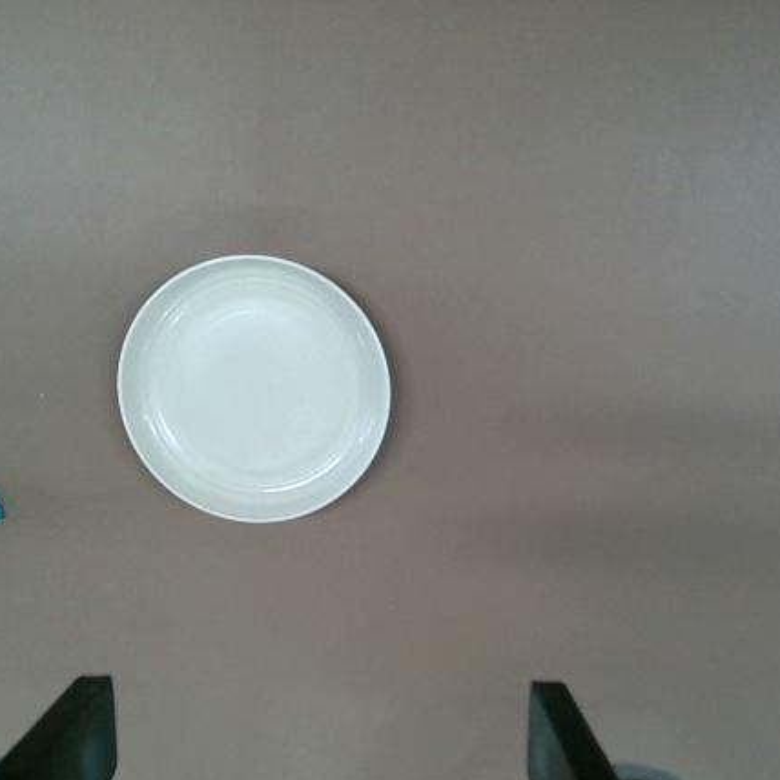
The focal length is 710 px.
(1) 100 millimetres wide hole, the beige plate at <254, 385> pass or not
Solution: no
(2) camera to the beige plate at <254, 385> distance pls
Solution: 53.5 centimetres
